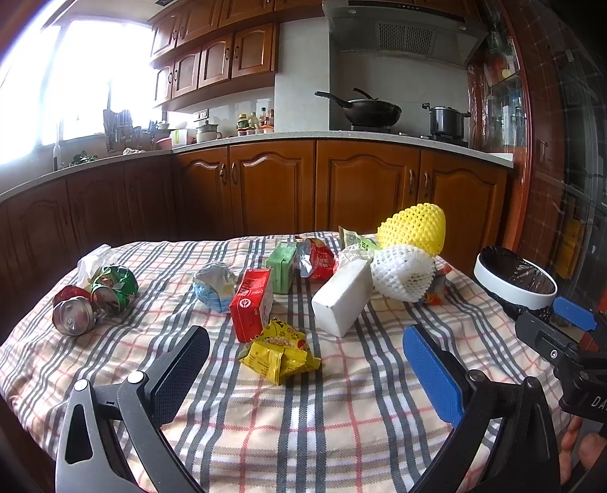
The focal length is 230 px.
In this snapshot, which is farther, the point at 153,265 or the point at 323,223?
the point at 323,223

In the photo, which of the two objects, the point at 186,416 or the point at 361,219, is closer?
the point at 186,416

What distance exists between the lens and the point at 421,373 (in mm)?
85

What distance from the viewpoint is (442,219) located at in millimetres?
275

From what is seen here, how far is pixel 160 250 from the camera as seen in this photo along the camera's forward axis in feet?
1.572

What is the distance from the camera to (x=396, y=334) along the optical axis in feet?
0.797

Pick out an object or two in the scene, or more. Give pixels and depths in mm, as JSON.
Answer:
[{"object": "green carton", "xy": [282, 266], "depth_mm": 322}, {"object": "crumpled blue-white packet", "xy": [214, 286], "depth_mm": 270}, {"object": "plaid tablecloth", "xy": [288, 417], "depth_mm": 149}, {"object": "wok", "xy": [364, 110], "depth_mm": 985}, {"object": "red carton", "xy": [251, 303], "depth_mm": 233}, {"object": "yellow snack wrapper", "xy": [279, 353], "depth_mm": 170}]

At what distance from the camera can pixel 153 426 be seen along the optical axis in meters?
0.042

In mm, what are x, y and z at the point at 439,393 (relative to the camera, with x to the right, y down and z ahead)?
(49, 50, 66)

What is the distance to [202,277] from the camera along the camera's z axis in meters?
0.266

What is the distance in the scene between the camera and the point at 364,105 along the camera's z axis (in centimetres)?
96.6

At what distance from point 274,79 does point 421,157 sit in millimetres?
1091

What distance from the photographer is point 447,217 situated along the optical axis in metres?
0.921

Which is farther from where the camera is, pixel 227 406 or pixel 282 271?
pixel 282 271

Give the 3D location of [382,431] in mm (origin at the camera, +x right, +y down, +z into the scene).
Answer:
(56, 127, 131)

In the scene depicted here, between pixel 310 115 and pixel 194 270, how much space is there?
3.845 feet

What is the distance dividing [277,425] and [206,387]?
74 millimetres

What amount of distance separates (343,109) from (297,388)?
1.261m
